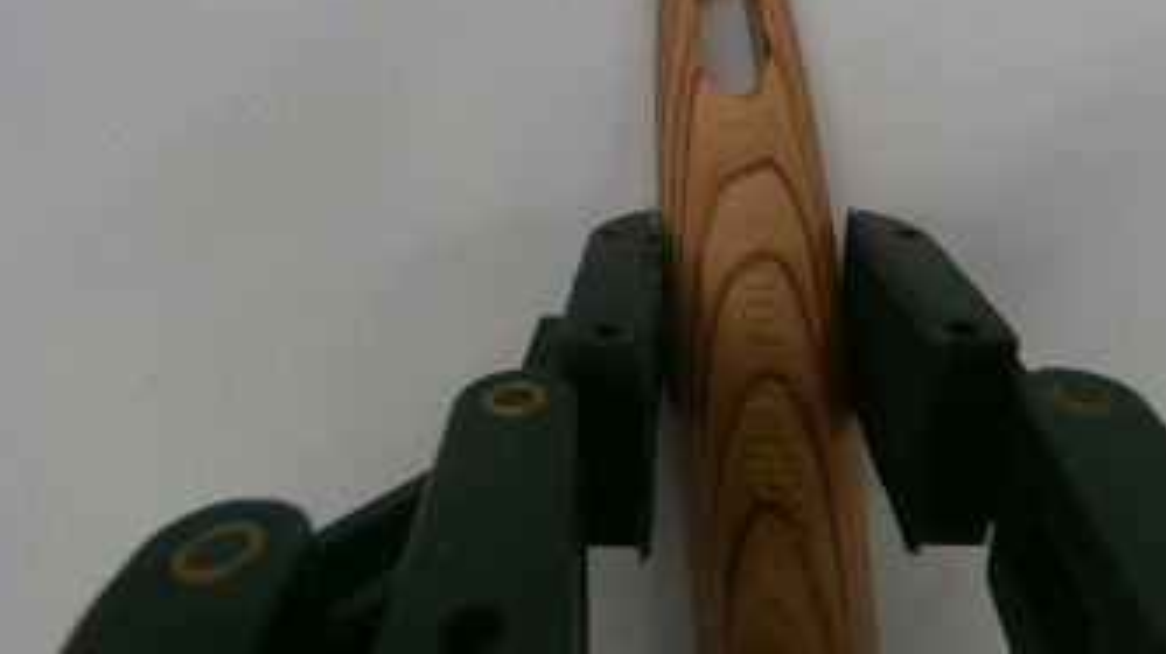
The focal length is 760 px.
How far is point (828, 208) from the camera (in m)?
0.097
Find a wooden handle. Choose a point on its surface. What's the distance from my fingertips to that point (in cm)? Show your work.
Where the fingertips would meet: pixel (740, 285), depth ≈ 11.4 cm
Wooden handle: pixel (775, 512), depth ≈ 8.1 cm
Forward = object depth − fingertip depth = 8.1 − 11.4 = -3.3 cm
Right of the fingertips ≈ 0.1 cm
Down from the fingertips ≈ 2.2 cm
Total distance = √(forward² + right² + down²) = √((-3.3)² + 0.1² + 2.2²) = 4.0 cm
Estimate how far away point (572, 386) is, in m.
0.072
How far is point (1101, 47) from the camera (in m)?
0.112
